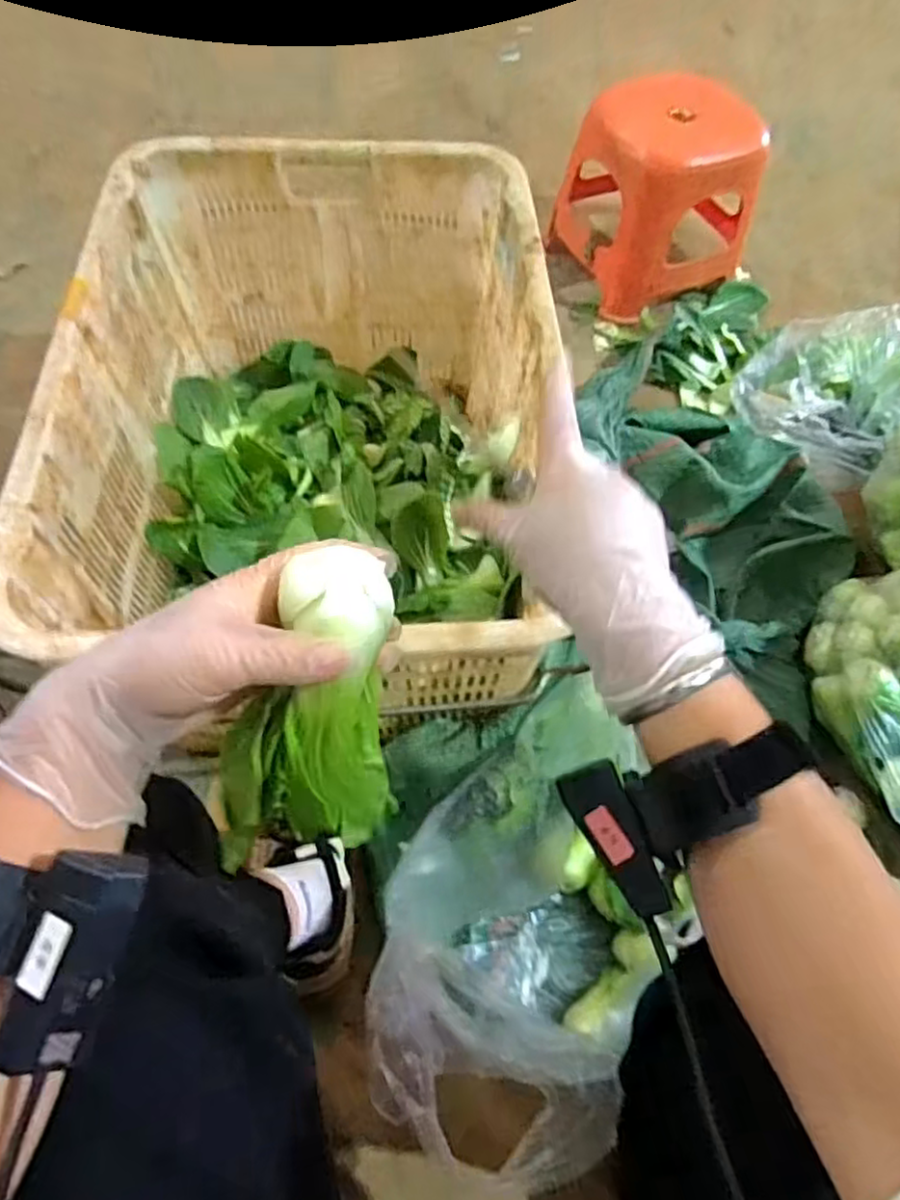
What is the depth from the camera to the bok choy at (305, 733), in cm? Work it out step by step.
Edges: (309, 551), (305, 844)
Real size parallel to the image plane ~ 14.1 cm
Size in pixels = sqrt((309 - 305)**2 + (844 - 551)**2) = 293 px
Focal length ~ 690 px
Depth = focal length * real size / size in pixels = 690 * 14.1 / 293 = 33.2 cm
